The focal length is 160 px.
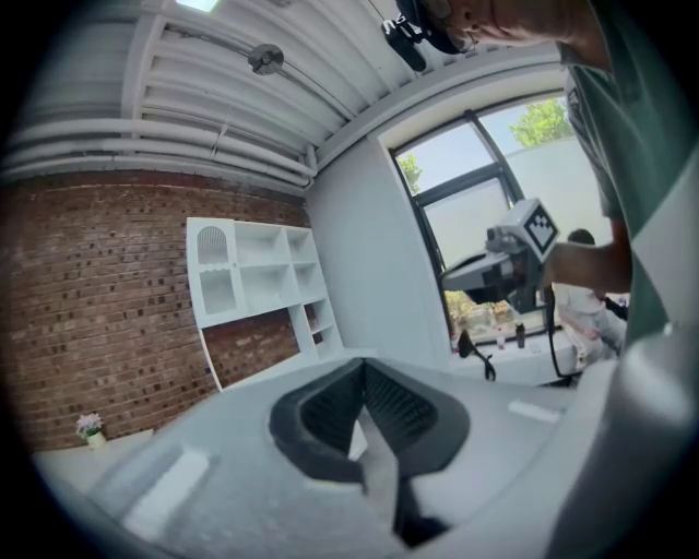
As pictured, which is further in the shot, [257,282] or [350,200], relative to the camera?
[350,200]

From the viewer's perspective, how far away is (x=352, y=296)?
1.614m

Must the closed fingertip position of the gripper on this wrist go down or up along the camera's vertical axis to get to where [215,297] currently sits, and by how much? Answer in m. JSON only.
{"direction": "down", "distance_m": 0.056}

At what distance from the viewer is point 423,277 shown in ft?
4.072

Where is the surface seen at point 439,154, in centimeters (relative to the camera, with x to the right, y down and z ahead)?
(82.7, -122.4, 129.7)

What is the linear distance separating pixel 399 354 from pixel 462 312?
71.4 cm

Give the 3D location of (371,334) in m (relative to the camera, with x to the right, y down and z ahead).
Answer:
(0.155, 0.542, 1.524)

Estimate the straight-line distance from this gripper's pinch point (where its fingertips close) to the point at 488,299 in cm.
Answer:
22.6

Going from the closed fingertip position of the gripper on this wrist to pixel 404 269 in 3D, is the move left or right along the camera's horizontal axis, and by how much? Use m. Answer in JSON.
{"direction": "right", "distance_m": 0.393}

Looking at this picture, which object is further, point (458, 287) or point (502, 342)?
point (502, 342)

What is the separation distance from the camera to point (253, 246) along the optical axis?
1234mm

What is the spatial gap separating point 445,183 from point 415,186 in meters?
0.294

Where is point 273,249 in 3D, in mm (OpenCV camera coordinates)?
(-715, -251, 1338)

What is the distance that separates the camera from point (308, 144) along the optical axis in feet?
4.909

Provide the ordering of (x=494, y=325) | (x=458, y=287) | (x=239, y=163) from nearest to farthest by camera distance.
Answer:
(x=458, y=287) < (x=239, y=163) < (x=494, y=325)

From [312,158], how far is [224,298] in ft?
5.225

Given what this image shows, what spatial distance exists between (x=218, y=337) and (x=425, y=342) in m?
1.573

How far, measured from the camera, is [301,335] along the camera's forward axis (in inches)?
49.85

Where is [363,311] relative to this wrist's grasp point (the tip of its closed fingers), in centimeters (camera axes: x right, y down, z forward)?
(6.4, 27.0, 145.0)

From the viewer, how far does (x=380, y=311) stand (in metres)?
1.459

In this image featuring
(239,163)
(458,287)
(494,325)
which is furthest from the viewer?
(494,325)

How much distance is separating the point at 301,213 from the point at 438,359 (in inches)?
81.22

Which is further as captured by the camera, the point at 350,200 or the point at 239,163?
the point at 350,200

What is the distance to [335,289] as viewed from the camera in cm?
172.3

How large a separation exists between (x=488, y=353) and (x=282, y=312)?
1854 mm

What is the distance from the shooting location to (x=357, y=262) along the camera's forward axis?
1.558 metres

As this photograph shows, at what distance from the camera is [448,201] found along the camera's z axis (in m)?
1.347
